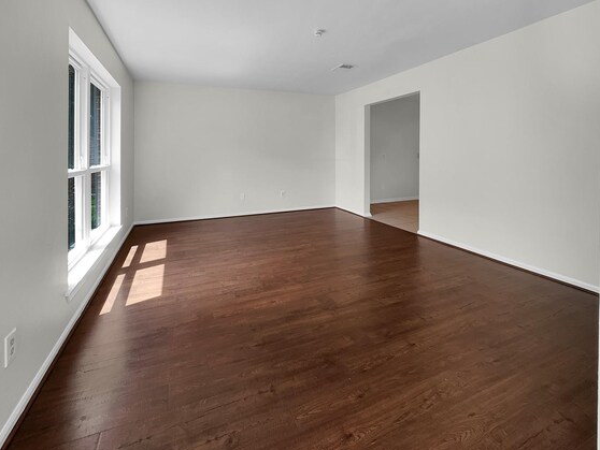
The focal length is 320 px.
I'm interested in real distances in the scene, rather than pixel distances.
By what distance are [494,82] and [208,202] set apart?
4.82 metres

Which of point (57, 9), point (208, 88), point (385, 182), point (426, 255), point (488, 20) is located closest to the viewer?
point (57, 9)

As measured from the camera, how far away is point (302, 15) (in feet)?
9.68

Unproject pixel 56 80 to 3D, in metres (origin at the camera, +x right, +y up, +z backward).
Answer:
(-1.51, 0.90, -1.86)

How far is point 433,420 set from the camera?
4.94 ft

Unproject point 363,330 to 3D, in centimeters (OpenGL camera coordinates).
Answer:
(43, -72, -225)

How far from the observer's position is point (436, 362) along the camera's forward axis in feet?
6.31

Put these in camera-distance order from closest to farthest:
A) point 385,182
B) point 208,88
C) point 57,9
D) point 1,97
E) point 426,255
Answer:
point 1,97, point 57,9, point 426,255, point 208,88, point 385,182

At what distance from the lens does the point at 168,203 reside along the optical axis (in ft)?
19.1

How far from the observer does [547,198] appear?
3.29 meters

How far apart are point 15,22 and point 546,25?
4.20 metres

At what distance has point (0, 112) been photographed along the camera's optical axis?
4.12 ft

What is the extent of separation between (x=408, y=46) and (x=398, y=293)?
297cm

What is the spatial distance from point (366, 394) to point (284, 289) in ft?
4.56

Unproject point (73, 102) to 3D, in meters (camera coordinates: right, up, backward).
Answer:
(-1.98, 1.07, -2.65)

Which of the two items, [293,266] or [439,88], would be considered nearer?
[293,266]

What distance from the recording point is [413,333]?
7.30 feet

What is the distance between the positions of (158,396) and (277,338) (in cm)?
79

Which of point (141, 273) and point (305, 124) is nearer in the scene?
point (141, 273)

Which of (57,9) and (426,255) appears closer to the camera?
(57,9)

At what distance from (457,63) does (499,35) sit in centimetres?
56

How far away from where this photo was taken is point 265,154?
6.52m

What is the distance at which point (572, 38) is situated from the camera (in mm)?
2958
